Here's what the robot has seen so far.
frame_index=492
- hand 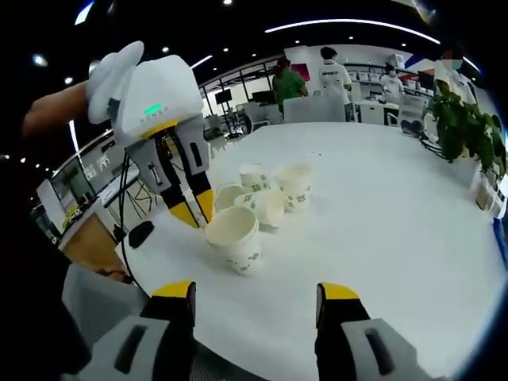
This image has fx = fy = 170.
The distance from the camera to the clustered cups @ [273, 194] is 31cm.
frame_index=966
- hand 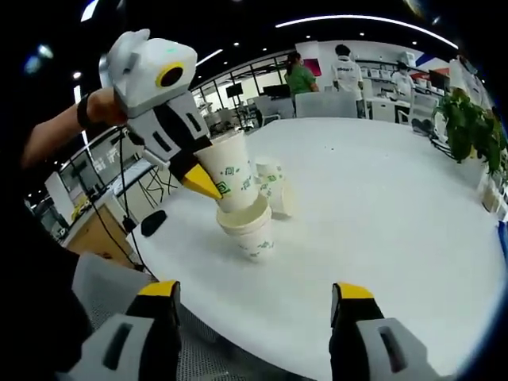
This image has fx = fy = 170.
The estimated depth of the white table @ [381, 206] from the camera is 27cm.
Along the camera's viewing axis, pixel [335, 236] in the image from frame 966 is 26cm out.
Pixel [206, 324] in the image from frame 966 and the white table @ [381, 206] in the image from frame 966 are 39cm apart.
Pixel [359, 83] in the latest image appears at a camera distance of 143cm.
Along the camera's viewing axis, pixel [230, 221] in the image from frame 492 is 24cm out.
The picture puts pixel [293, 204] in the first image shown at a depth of 33cm.
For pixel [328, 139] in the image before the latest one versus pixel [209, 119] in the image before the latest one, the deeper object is pixel [209, 119] in the image before the latest one.
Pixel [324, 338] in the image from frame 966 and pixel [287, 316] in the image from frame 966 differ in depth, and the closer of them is pixel [324, 338] in the image from frame 966.
